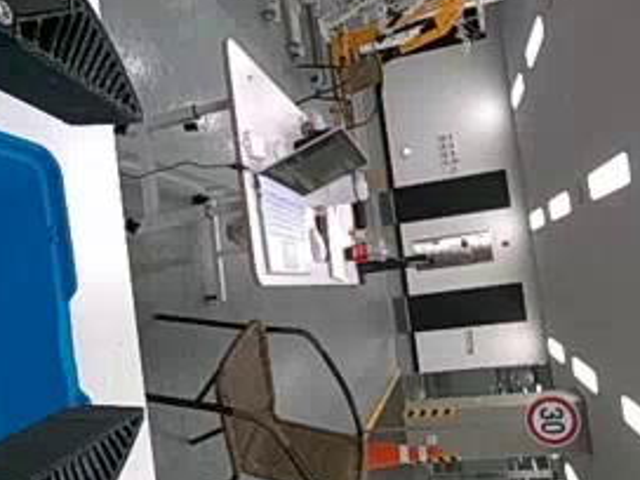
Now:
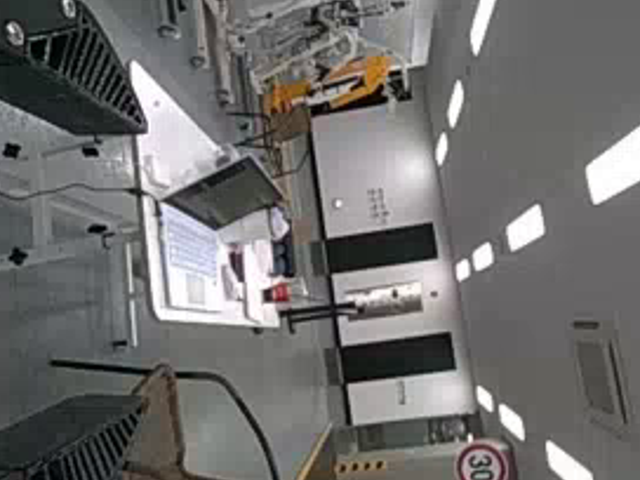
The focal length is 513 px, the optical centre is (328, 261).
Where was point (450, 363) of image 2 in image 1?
[520, 314]
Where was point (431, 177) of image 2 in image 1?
[505, 121]
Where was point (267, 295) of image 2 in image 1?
[348, 253]
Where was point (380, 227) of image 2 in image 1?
[449, 175]
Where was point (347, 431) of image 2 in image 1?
[414, 378]
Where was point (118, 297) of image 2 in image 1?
[209, 256]
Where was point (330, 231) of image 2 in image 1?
[398, 180]
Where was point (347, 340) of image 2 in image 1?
[414, 289]
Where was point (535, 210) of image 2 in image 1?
[621, 158]
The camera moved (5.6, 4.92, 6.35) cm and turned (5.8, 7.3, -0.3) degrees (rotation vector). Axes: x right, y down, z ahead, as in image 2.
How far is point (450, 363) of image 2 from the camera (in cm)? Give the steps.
In image 1: (520, 314)
Lens distortion: small
Without the rotation = (520, 314) rotated by (-5.8, -7.3, 0.3) degrees = (450, 365)
Shift in y = 365 - 363 = 2 px, too small to triangulate
Estimated depth ≈ 919.8 cm
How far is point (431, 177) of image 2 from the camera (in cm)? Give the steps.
In image 1: (505, 121)
Lens distortion: small
Without the rotation = (505, 121) rotated by (-5.8, -7.3, 0.3) degrees = (432, 180)
Shift in y = 180 - 177 = 3 px, too small to triangulate
Estimated depth ≈ 866.8 cm
